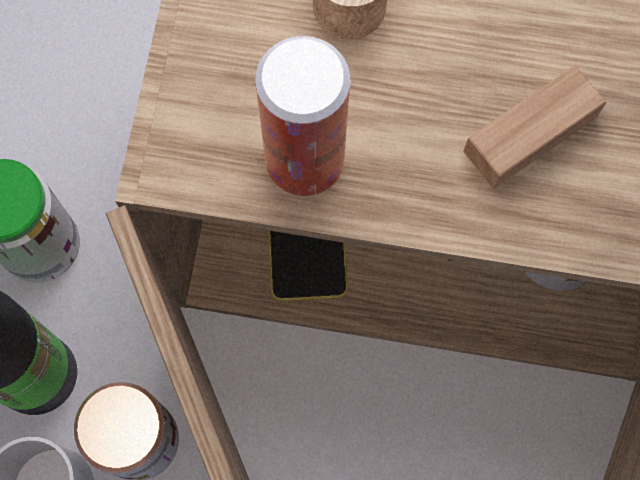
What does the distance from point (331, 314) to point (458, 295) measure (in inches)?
4.76

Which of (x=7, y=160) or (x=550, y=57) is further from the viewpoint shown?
(x=7, y=160)

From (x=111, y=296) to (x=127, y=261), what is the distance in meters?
0.326

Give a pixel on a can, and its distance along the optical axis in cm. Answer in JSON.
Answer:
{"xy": [303, 113], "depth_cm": 59.0}

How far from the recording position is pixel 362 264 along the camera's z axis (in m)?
1.017

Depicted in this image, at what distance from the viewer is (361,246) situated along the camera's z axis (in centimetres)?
102.2

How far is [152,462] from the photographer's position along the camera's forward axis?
35.21 inches

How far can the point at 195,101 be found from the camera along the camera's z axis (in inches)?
29.01

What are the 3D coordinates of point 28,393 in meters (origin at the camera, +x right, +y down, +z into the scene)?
(-0.243, 0.128, 0.895)

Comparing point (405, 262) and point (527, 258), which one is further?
point (405, 262)

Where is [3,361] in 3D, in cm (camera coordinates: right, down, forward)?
(-23.7, 9.1, 80.5)

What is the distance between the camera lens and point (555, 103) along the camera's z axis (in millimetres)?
709

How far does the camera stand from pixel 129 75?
3.559 ft

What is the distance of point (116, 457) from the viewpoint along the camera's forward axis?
87.0 centimetres

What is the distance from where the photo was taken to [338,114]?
60.4cm

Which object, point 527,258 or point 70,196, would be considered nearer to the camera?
point 527,258

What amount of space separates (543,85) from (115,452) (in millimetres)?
444

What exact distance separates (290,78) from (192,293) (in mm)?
448
